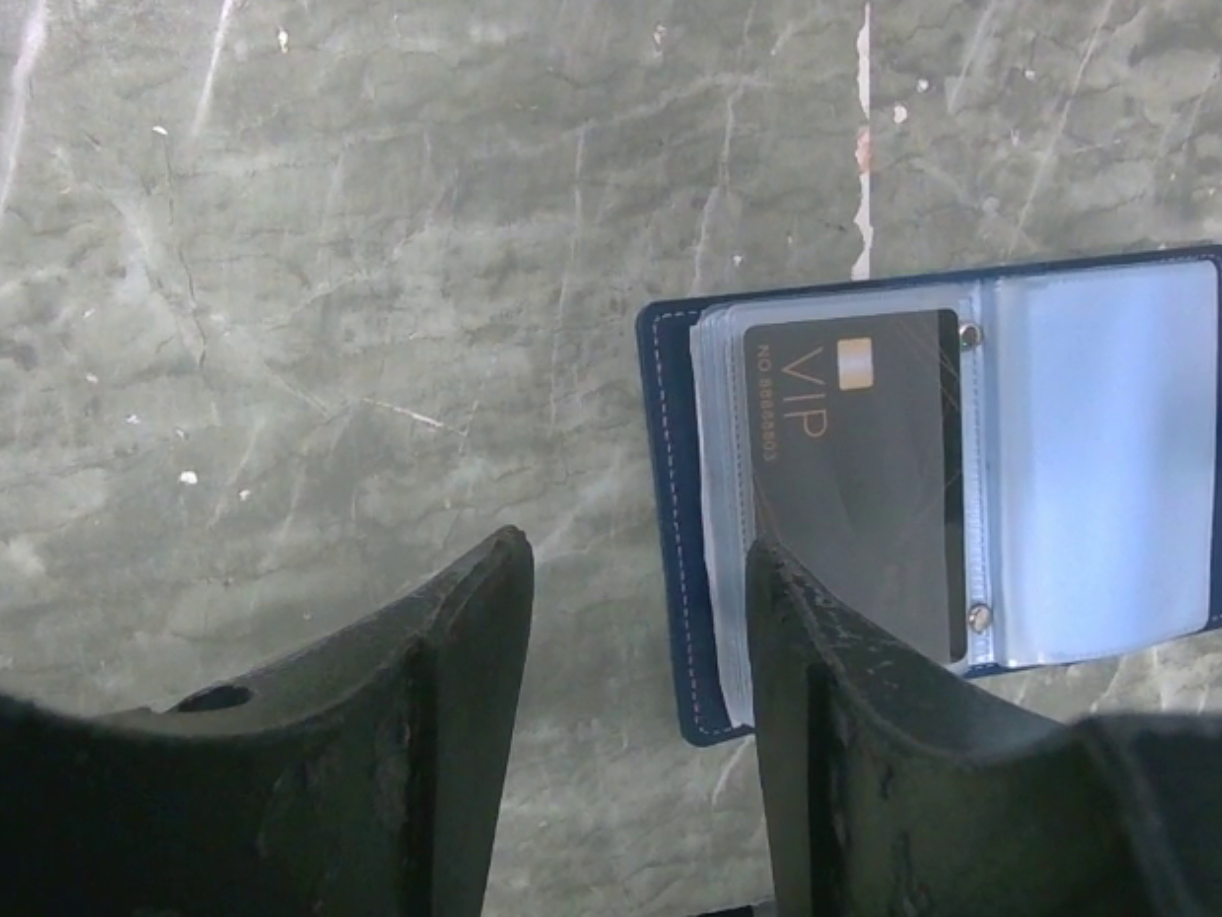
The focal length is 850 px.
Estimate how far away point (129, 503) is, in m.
0.171
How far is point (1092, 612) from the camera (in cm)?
21.3
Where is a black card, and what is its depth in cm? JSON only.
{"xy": [856, 438], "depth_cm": 19.1}
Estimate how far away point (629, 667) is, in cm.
20.0
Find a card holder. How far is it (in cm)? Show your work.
Position in the image: (1118, 434)
Opposite edges: (1021, 267), (1063, 661)
Size in pixels = √((1063 − 1021)² + (661 − 267)²) = 396 px
True size ≈ 9.9 cm
Distance = focal length × true size / size in pixels = 850 × 9.9 / 396 = 21.2 cm
